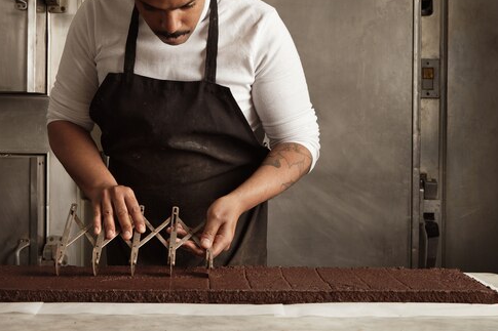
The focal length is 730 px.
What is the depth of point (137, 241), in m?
1.663
